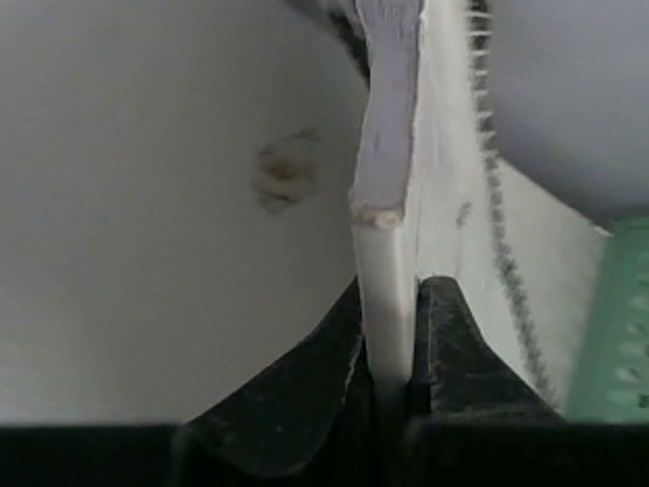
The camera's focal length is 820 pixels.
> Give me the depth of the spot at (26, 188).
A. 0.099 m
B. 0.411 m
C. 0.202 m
C
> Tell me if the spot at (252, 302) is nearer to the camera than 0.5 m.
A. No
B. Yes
B
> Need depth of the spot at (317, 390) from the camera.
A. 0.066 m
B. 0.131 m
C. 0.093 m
C
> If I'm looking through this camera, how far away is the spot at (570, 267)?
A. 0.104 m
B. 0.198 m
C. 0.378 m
C
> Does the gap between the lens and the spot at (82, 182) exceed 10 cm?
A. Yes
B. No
A
